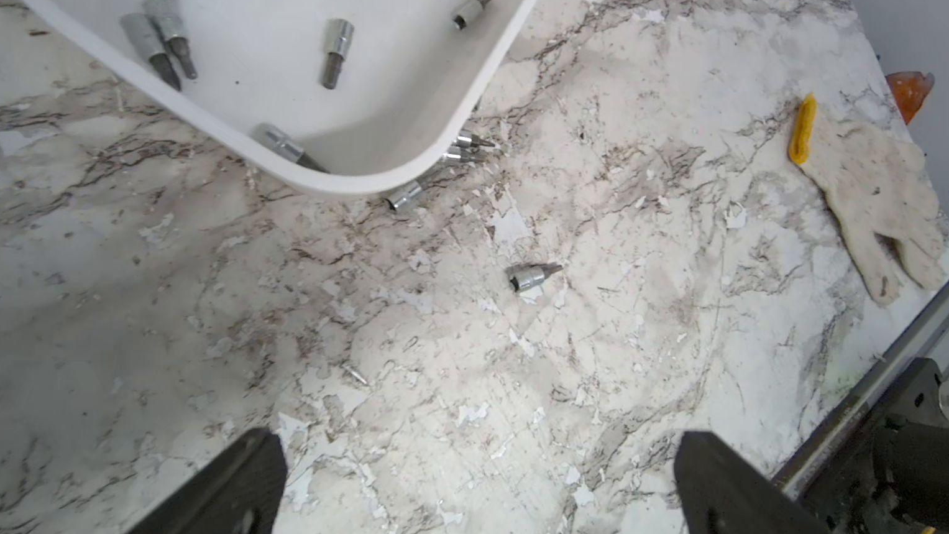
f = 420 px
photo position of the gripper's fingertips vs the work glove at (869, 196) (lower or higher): Lower.
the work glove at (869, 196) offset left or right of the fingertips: Right 349 millimeters.
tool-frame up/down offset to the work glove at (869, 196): Down 66 millimeters.
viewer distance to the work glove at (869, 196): 370 millimeters.
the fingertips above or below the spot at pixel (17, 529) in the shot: Above.
